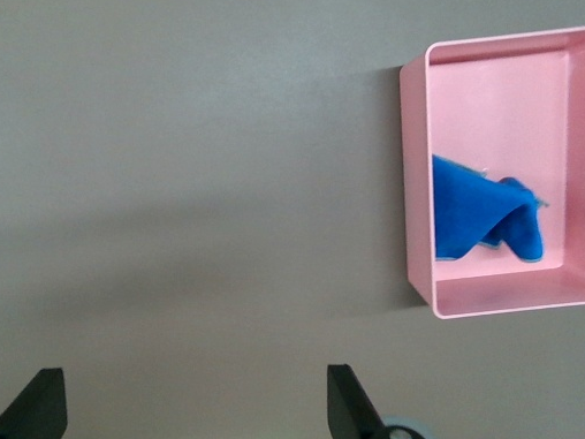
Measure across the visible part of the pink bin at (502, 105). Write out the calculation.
Actual size ≈ 32.4 cm
Opposite edges: (495, 37), (507, 311)
Size in pixels = √((507 − 495)² + (311 − 37)²) = 274 px
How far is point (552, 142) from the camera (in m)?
0.600
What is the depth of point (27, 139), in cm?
60.1
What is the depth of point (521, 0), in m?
0.569
